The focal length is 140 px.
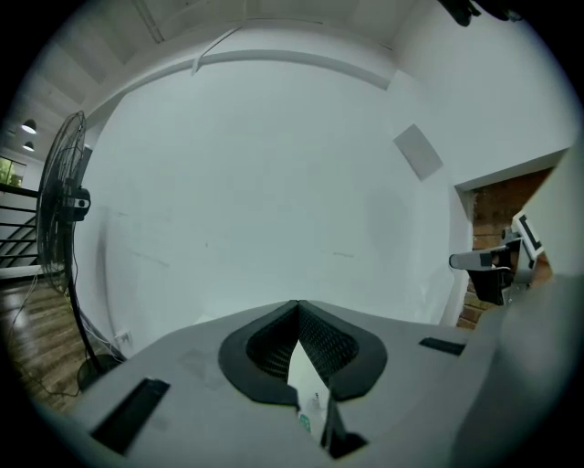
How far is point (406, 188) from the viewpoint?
0.498 metres

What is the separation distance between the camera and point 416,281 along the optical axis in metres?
0.473

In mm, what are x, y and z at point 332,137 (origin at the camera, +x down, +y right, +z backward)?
(-389, 154, -477)

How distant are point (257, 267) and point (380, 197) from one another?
526mm

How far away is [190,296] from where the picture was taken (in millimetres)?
405

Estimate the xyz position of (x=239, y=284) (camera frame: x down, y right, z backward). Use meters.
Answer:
(0.167, -0.181, -0.425)

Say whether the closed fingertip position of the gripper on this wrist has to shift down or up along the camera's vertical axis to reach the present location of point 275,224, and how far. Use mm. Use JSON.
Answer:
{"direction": "up", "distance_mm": 86}

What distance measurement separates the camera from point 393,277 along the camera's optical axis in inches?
18.61

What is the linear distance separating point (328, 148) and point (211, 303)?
714 mm

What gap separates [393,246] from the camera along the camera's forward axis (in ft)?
1.570

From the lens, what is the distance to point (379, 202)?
481 millimetres

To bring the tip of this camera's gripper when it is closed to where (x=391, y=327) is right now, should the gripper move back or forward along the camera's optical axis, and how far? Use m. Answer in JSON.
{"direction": "back", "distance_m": 0.057}

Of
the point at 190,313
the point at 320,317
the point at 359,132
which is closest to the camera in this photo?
the point at 320,317

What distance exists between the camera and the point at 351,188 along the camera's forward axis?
47.3 cm

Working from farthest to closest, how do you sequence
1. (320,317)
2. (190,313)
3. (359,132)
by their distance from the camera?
1. (359,132)
2. (190,313)
3. (320,317)

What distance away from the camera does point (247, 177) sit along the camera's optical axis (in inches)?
17.44

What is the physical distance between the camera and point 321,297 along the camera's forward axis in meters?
0.445

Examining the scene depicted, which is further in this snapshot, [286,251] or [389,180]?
[389,180]

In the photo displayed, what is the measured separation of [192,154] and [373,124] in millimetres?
812

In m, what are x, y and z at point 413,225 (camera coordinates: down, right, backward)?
(-0.040, 0.523, -0.492)

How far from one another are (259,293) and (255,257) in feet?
0.404

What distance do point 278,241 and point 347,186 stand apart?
315 mm

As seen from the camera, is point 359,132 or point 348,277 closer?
point 348,277

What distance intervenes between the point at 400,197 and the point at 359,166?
221mm

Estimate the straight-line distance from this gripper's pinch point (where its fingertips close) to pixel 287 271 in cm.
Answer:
33.9

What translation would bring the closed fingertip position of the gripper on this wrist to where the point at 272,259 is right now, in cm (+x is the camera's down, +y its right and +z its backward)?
(2.7, -7.8, -32.8)
